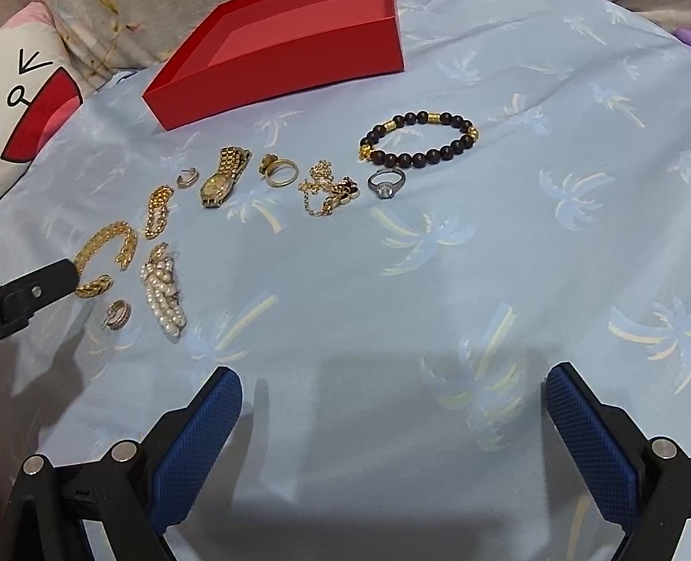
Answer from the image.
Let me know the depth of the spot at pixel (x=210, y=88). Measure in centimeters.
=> 29.1 centimeters
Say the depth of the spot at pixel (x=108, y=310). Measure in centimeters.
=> 18.9 centimeters
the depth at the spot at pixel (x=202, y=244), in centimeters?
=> 20.4 centimeters
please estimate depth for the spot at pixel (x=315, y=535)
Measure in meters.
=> 0.103 meters
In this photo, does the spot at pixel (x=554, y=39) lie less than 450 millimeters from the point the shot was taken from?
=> yes
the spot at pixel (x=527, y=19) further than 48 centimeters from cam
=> no
